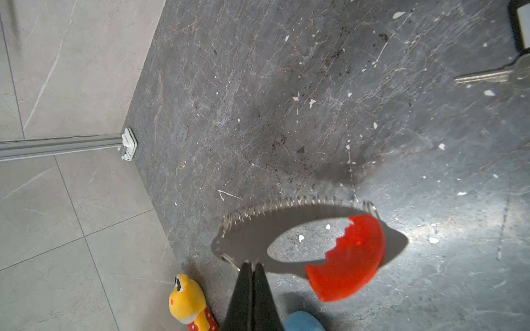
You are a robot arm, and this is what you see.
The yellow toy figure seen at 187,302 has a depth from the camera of 19.0in.
